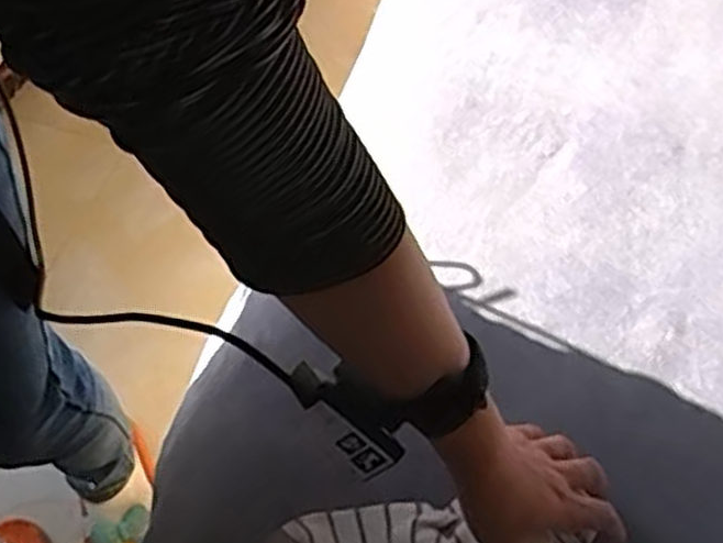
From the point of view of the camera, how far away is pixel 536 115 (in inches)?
33.10

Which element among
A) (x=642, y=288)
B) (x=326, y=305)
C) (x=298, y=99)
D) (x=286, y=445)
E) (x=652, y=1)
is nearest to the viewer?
(x=298, y=99)

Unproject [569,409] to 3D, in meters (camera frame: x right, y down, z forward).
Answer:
(0.169, 0.110, 0.700)

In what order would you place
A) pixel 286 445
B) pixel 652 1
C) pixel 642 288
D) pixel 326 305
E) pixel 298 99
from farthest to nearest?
1. pixel 652 1
2. pixel 642 288
3. pixel 286 445
4. pixel 326 305
5. pixel 298 99

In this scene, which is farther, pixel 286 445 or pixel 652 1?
pixel 652 1

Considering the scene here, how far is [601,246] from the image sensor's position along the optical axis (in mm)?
759

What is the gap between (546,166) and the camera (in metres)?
0.807

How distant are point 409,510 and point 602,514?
13.1cm

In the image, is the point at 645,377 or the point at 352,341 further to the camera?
the point at 645,377

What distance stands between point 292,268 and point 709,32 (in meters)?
0.784

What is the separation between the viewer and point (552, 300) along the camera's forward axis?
727 mm

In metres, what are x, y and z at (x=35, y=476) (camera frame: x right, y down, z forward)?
(-0.496, 0.307, 1.280)

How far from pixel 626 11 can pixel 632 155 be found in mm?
227

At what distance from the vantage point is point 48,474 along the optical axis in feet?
4.198

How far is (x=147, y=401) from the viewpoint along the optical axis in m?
1.207

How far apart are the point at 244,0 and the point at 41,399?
1.735ft

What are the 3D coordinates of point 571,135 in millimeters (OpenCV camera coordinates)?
(208, -137, 825)

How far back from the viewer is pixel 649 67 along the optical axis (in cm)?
87.9

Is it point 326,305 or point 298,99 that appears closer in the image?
point 298,99

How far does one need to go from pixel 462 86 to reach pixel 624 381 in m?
0.349

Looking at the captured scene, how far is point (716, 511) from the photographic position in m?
0.667

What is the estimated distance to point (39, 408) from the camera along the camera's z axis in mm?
687

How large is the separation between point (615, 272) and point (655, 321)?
0.055 metres
